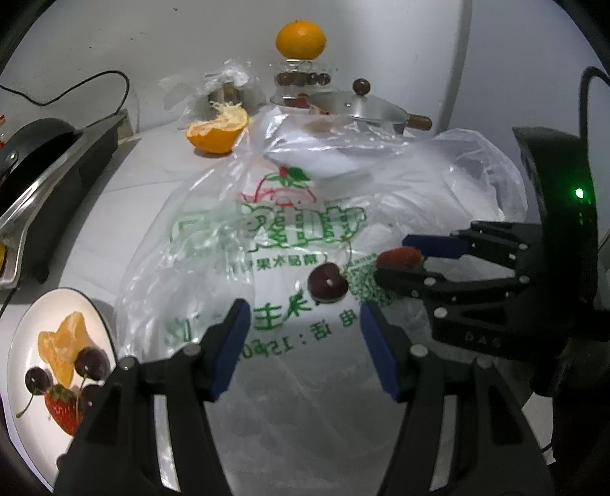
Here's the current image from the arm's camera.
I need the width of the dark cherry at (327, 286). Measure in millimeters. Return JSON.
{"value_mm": 26}
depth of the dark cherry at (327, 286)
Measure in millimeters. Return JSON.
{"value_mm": 157}
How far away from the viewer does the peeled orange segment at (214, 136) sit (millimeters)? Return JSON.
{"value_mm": 274}
